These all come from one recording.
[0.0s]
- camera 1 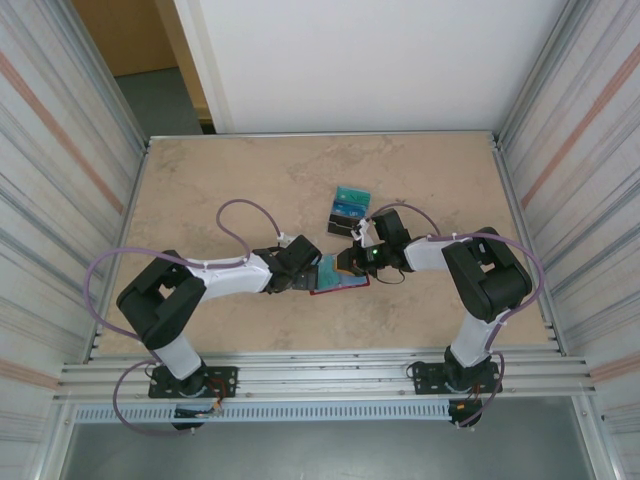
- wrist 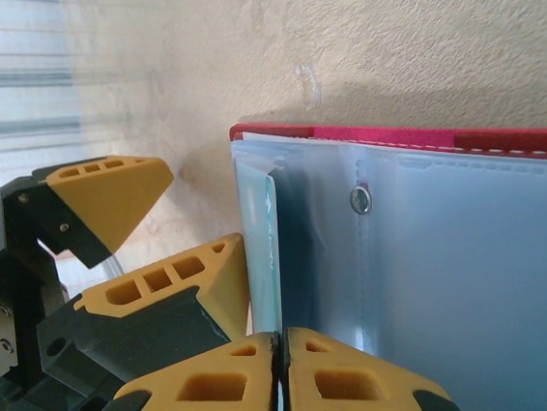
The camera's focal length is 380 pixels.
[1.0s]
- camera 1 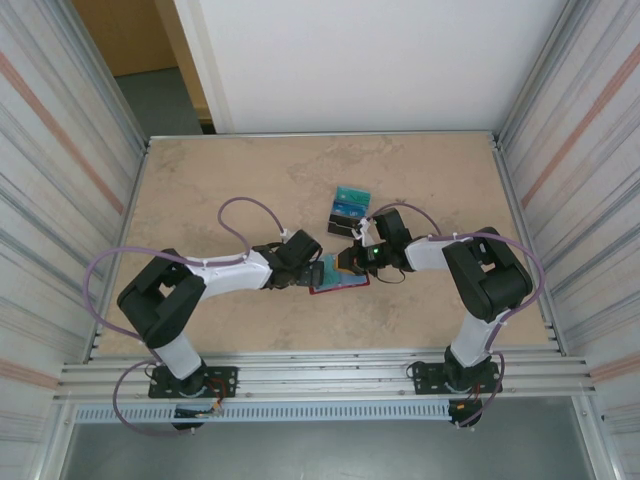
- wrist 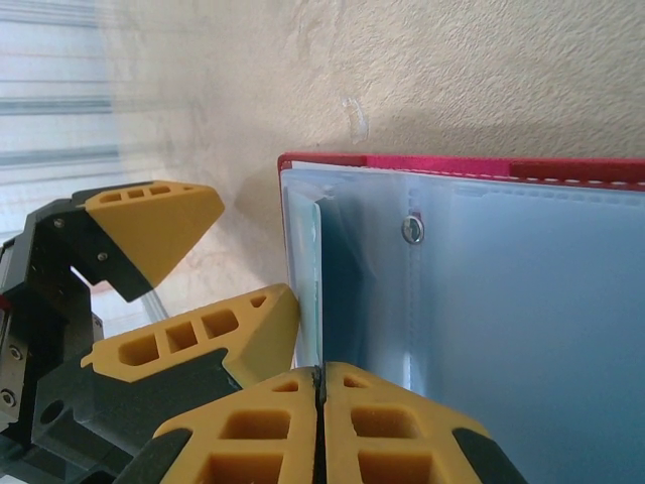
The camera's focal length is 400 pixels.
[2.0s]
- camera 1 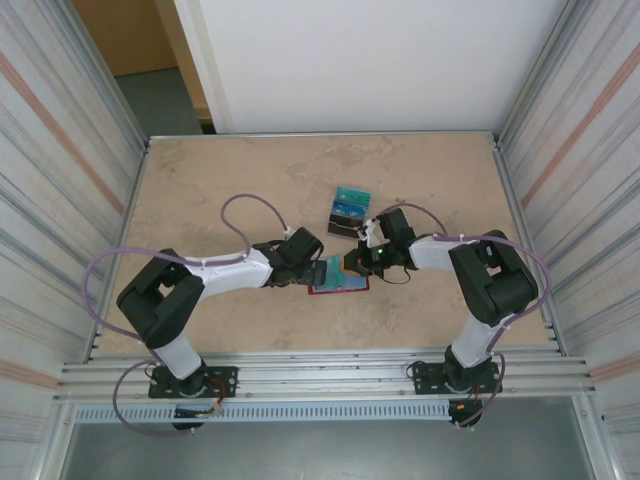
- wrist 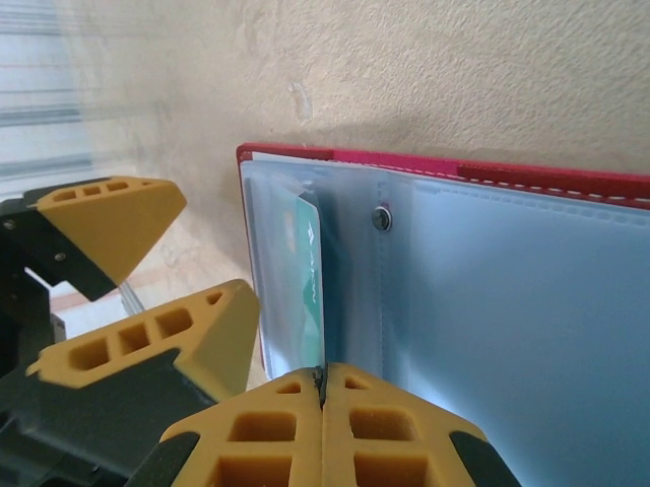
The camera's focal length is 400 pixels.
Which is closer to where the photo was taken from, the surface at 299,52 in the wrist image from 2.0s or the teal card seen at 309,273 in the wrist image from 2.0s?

teal card seen at 309,273 in the wrist image from 2.0s

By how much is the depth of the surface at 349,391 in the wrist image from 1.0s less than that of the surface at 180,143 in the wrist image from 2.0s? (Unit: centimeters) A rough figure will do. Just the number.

15

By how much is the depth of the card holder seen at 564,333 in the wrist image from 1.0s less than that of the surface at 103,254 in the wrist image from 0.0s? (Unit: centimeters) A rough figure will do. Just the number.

16

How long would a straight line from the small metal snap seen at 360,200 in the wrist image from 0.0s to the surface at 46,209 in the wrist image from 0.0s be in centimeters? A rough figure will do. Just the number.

18

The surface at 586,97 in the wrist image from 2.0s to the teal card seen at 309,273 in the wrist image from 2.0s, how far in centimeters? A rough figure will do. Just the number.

6

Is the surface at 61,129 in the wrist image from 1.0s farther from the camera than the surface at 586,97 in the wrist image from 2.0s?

yes

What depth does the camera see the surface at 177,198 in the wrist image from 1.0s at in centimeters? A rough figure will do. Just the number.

20

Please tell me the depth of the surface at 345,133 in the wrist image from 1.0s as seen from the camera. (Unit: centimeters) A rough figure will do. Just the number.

12

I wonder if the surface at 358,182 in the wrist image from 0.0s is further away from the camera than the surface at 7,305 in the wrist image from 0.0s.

no

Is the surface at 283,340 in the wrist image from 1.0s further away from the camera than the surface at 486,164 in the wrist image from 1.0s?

yes

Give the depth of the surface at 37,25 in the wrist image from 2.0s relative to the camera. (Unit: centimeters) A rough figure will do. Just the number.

54

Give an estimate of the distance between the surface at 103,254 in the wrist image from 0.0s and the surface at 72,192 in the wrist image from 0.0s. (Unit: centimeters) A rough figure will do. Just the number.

4

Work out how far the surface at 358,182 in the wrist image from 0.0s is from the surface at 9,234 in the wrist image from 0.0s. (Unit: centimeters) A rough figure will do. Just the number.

16

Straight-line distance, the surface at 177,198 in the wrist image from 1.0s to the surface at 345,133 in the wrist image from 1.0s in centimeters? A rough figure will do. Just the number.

12

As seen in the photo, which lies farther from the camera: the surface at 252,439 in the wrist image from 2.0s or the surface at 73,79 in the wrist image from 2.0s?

surface at 73,79 in the wrist image from 2.0s

